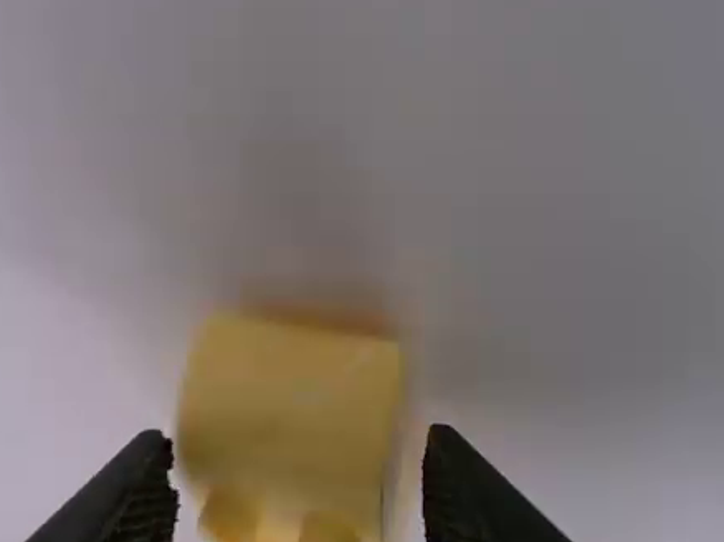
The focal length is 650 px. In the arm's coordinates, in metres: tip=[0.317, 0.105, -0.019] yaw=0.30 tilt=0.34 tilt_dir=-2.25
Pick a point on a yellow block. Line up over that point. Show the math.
Yellow block: at (290, 408)
Spot straight below the gripper: (299, 465)
Offset right in the picture ≈ -0.002 m
Offset up in the picture ≈ 0.006 m
Picture right, in the arm's axes = (cos(yaw), sin(yaw)) = (cos(0.30), sin(0.30)) = (0.955, 0.296)
Picture up, in the arm's axes = (-sin(yaw), cos(yaw)) = (-0.296, 0.955)
Move = offset right × picture right + offset up × picture up = -0.002 × (0.955, 0.296) + 0.006 × (-0.296, 0.955) = (-0.004, 0.005) m
Target = tip + move = (0.317, 0.105) + (-0.004, 0.005) = (0.313, 0.110) m
Length of the move = √((-0.004)² + 0.005²) = 0.006 m
Lined up before moving (within 0.02 m)? 0.006 < 0.02, so yes
